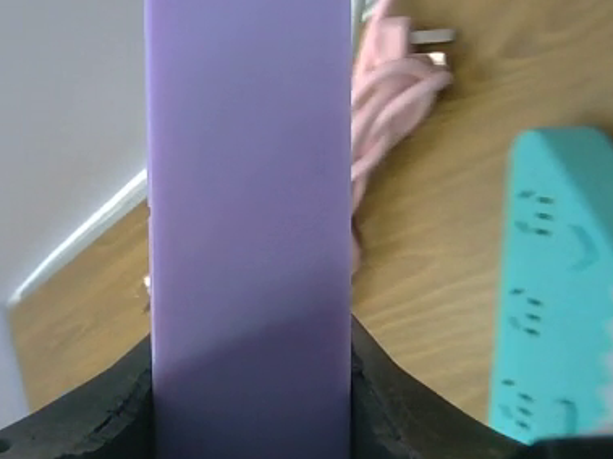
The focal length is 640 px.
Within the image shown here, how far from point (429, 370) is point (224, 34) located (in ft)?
0.942

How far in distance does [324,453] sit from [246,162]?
47mm

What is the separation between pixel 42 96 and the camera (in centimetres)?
35.9

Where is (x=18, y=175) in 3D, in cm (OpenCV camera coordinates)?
(-20.8, -3.9, 45.3)

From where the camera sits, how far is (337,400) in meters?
0.098

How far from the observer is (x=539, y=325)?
0.820ft

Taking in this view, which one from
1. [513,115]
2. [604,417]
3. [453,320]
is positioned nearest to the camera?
[604,417]

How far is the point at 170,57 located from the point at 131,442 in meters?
0.054

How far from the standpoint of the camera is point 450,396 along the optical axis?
13.39 inches

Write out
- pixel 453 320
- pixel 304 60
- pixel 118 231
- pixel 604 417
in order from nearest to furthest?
pixel 304 60 < pixel 604 417 < pixel 453 320 < pixel 118 231

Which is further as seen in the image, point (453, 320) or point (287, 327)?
point (453, 320)

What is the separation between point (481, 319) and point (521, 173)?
9.0 centimetres

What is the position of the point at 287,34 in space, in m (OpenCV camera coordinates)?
(-0.003, -0.028, 0.093)

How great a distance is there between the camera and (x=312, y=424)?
98 millimetres

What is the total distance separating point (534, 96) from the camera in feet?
0.959

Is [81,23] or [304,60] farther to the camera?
[81,23]

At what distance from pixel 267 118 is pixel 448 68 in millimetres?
248

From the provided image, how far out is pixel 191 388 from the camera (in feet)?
0.317

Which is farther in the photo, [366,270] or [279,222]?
[366,270]

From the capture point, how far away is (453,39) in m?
0.319

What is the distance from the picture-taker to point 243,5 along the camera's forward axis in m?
0.093

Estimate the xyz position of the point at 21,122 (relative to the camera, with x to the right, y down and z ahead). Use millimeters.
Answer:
(-172, -65, 380)

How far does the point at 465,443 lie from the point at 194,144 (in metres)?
0.055
